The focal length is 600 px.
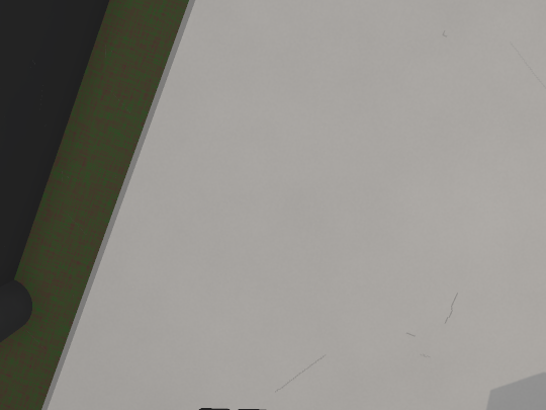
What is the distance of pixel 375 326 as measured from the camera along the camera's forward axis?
0.167 m

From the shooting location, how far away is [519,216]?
0.163 m

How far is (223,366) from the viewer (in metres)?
0.170

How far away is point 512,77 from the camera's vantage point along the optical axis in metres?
0.158

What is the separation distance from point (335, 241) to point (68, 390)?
0.088 meters

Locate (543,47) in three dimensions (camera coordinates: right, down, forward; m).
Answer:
(0.071, -0.041, 0.157)

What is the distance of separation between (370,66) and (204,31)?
0.045 metres

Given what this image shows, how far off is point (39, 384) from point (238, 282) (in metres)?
0.929

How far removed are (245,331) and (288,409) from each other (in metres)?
0.026

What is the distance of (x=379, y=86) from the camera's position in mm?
159

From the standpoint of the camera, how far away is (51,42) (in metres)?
0.758

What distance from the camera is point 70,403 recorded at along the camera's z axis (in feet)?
0.565

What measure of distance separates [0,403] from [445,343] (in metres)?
0.996

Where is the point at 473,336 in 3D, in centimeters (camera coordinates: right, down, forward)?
(5.6, 3.7, 16.7)

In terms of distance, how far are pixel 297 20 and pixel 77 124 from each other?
827 millimetres

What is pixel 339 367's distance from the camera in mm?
169

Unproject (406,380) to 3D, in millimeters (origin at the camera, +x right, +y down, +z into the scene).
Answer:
(38, 50, 169)

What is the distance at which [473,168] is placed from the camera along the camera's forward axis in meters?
0.161
